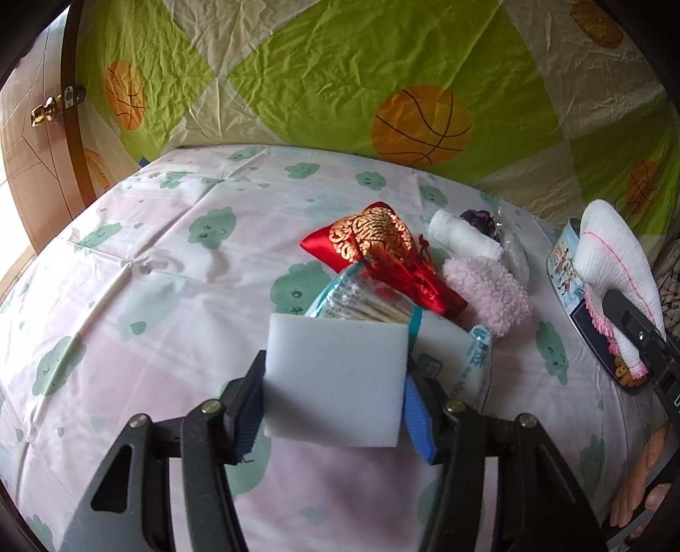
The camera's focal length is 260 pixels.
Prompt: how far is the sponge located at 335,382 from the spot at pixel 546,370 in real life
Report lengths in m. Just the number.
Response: 0.181

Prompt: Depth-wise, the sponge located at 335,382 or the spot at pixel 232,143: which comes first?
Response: sponge located at 335,382

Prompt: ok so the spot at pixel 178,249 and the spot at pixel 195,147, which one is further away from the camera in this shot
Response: spot at pixel 195,147

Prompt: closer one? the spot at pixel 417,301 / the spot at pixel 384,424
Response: spot at pixel 384,424

